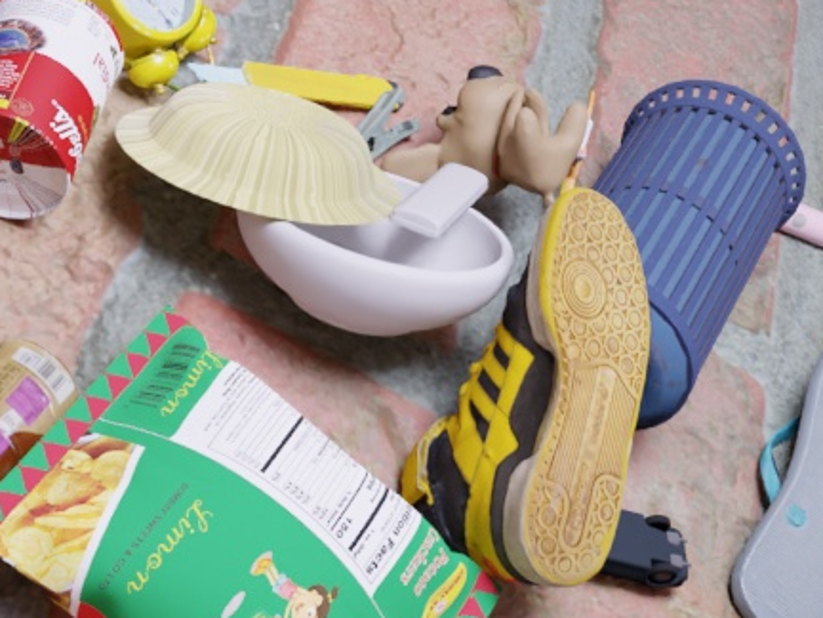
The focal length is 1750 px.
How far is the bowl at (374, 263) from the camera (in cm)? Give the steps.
Edges: (249, 256), (513, 251)
Actual size across the line of sight ≈ 16.5 cm
Size in the image = √((513 - 249)² + (256 - 251)²) = 264 px
Distance = focal length × actual size / size in the image = 1750 × 16.5 / 264 = 109.4 cm
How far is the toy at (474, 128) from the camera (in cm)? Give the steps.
Edges: (387, 153), (566, 178)
Actual size across the line of sight ≈ 12.4 cm
Size in the image = √((566 - 387)² + (178 - 153)²) = 181 px
Distance = focal length × actual size / size in the image = 1750 × 12.4 / 181 = 119.9 cm
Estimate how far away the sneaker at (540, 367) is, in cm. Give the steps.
Edges: (623, 216), (445, 539)
Actual size across the line of sight ≈ 22.2 cm
Size in the image = √((623 - 445)² + (539 - 216)²) = 369 px
Distance = focal length × actual size / size in the image = 1750 × 22.2 / 369 = 105.3 cm
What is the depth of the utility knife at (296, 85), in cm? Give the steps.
Edges: (178, 70), (382, 95)
Actual size across the line of sight ≈ 14.2 cm
Size in the image = √((382 - 178)² + (95 - 70)²) = 206 px
Distance = focal length × actual size / size in the image = 1750 × 14.2 / 206 = 120.6 cm
